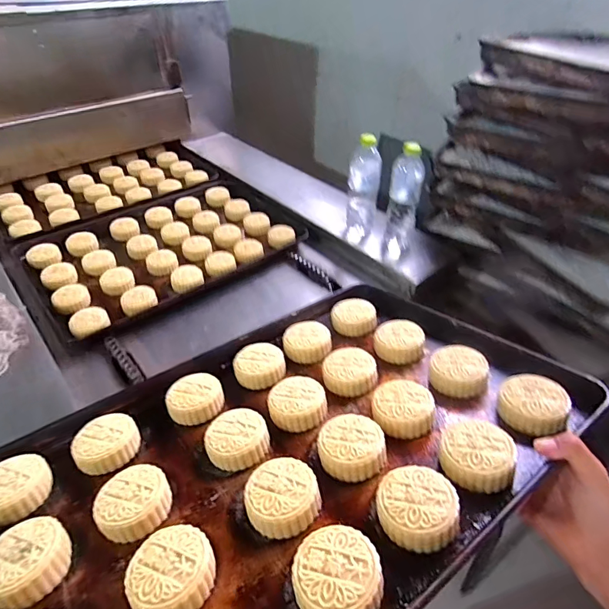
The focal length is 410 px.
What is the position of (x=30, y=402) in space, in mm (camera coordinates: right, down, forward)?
(-424, 151, 642)

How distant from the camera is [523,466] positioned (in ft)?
1.331

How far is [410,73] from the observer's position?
150.6 cm

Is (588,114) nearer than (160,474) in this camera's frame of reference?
No

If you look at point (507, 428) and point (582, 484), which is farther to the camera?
point (507, 428)

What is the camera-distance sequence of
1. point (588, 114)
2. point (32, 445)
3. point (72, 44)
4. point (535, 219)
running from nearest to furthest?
point (32, 445) < point (588, 114) < point (535, 219) < point (72, 44)

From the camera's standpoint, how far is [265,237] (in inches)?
41.48

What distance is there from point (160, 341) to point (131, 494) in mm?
453

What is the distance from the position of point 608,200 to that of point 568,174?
98 millimetres

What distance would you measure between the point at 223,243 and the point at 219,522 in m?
0.724

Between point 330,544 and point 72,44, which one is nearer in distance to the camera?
point 330,544

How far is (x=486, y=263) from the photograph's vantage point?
1071 millimetres

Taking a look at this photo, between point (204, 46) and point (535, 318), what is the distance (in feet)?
4.157

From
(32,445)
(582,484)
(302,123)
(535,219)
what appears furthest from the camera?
(302,123)

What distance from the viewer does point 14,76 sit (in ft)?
3.515

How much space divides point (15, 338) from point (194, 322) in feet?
1.011

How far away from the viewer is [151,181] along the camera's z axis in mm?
1261

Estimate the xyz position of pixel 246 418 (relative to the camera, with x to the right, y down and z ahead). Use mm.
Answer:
(-66, 127, 465)

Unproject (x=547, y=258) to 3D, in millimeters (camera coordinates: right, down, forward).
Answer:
(566, -106, 966)

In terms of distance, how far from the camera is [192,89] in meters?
1.350

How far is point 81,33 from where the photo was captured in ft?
3.651

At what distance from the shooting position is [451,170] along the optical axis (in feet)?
3.137

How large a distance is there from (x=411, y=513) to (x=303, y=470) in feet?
0.345
